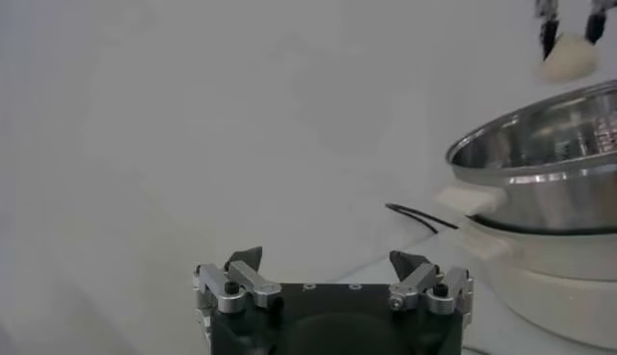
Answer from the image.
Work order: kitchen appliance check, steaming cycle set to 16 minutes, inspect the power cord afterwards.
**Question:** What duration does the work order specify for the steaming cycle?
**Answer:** 16 minutes

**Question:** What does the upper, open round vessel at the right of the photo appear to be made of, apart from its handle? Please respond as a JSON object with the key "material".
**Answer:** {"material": "shiny metal, possibly stainless steel"}

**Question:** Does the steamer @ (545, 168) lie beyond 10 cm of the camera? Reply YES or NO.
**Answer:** YES

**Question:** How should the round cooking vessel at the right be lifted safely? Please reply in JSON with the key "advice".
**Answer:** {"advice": "Hold it by its pale side handles, keep it level, and assume it may be hot until checked."}

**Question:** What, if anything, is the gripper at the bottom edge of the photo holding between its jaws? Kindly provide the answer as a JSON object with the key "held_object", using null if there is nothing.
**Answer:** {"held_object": null}

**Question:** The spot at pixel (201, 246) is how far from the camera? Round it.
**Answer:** Its depth is about 59 cm.

